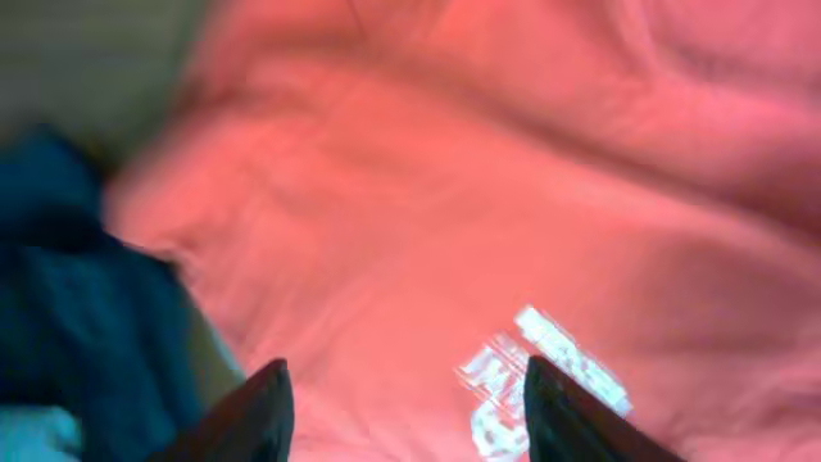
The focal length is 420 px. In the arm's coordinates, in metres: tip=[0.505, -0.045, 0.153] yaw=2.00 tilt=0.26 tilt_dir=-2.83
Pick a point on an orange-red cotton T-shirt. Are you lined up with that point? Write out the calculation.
Orange-red cotton T-shirt: pixel (449, 193)
Going straight down, the gripper lands at: (402, 233)
Gap right in the picture ~ 0.028 m
Gap up in the picture ~ 0.026 m
Picture right, in the arm's axes = (cos(yaw), sin(yaw)) = (cos(2.00), sin(2.00)) = (-0.416, 0.909)
Picture up, in the arm's axes = (-sin(yaw), cos(yaw)) = (-0.909, -0.416)
Move = gap right * picture right + gap up * picture up = 0.028 * (-0.416, 0.909) + 0.026 * (-0.909, -0.416) = (-0.035, 0.015) m
New position = tip + move = (0.505, -0.045) + (-0.035, 0.015) = (0.470, -0.030) m
Distance to move = sqrt((-0.035)**2 + 0.015**2) = 0.038 m
Lined up (within 0.02 m)? 0.038 >= 0.02, so no
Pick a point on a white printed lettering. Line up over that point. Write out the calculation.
White printed lettering: pixel (561, 345)
Going straight down, the gripper lands at: (402, 233)
Gap right in the picture ~ 0.106 m
Gap up in the picture ~ -0.076 m
Picture right, in the arm's axes = (cos(yaw), sin(yaw)) = (cos(2.00), sin(2.00)) = (-0.416, 0.909)
Picture up, in the arm's axes = (-sin(yaw), cos(yaw)) = (-0.909, -0.416)
Move = gap right * picture right + gap up * picture up = 0.106 * (-0.416, 0.909) + (-0.076) * (-0.909, -0.416) = (0.025, 0.128) m
New position = tip + move = (0.505, -0.045) + (0.025, 0.128) = (0.530, 0.083) m
Distance to move = sqrt(0.025**2 + 0.128**2) = 0.130 m
Lined up already (within 0.02 m)? 0.130 >= 0.02, so no
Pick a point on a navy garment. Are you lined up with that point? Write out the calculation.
Navy garment: pixel (77, 322)
Going straight down, the gripper lands at: (402, 233)
Gap right in the picture ~ -0.171 m
Gap up in the picture ~ -0.039 m
Picture right, in the arm's axes = (cos(yaw), sin(yaw)) = (cos(2.00), sin(2.00)) = (-0.416, 0.909)
Picture up, in the arm's axes = (-sin(yaw), cos(yaw)) = (-0.909, -0.416)
Move = gap right * picture right + gap up * picture up = -0.171 * (-0.416, 0.909) + (-0.039) * (-0.909, -0.416) = (0.107, -0.139) m
New position = tip + move = (0.505, -0.045) + (0.107, -0.139) = (0.612, -0.184) m
Distance to move = sqrt(0.107**2 + (-0.139)**2) = 0.175 m
Lined up (within 0.02 m)? 0.175 >= 0.02, so no
